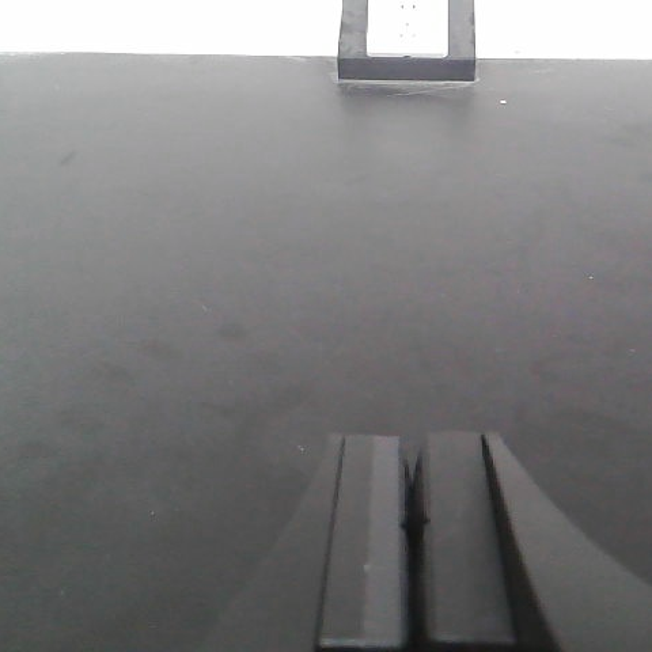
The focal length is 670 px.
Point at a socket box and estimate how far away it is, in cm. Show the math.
Position in the image: (406, 38)
Opposite edges: (340, 41), (474, 41)
Size in the image = 474 - 340 = 134 px
True size ~ 14.4 cm
Depth = focal length * true size / size in the image = 670 * 14.4 / 134 = 72.0 cm
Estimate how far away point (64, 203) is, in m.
0.489
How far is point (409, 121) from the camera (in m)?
0.627
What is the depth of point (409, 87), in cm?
70.7
